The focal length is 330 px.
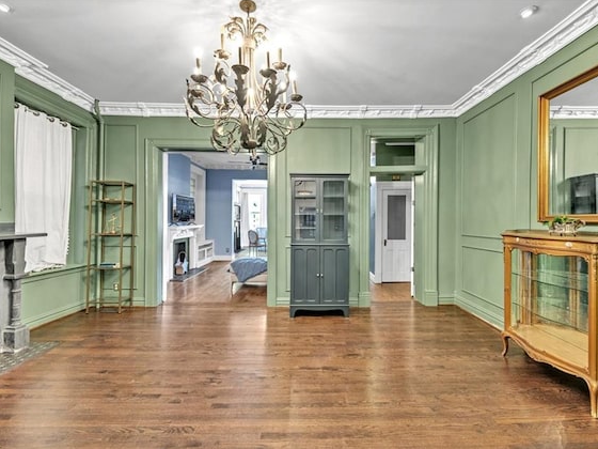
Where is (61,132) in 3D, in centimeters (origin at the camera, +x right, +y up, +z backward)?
(-303, 118, -429)

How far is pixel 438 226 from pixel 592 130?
8.04 ft

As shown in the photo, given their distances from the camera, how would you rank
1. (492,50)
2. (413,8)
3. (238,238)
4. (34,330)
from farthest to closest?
(238,238)
(34,330)
(492,50)
(413,8)

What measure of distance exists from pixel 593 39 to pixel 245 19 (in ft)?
9.17

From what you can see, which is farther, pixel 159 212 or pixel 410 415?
pixel 159 212

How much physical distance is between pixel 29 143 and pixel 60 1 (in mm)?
1909

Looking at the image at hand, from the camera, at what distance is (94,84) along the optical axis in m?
4.11

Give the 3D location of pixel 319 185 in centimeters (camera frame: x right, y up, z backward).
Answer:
(28, 53, -446)

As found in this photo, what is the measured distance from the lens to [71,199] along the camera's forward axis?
4.57m

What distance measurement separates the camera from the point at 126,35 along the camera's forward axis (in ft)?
9.84

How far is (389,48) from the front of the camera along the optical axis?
313cm

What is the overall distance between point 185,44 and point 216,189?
23.0 ft

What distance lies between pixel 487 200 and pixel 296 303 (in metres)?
2.78

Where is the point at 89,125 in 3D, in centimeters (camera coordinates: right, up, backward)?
(-294, 138, -470)

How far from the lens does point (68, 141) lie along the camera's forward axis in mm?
4415

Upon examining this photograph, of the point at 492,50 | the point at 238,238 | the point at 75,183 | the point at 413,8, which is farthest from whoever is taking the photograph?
the point at 238,238

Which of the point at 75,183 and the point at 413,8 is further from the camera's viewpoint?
the point at 75,183

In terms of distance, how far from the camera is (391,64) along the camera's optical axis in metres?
3.45

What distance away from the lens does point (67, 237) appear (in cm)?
447

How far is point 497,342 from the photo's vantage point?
3.38m

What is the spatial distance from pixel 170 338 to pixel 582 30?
473cm

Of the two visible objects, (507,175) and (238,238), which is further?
(238,238)

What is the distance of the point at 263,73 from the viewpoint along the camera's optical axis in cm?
218
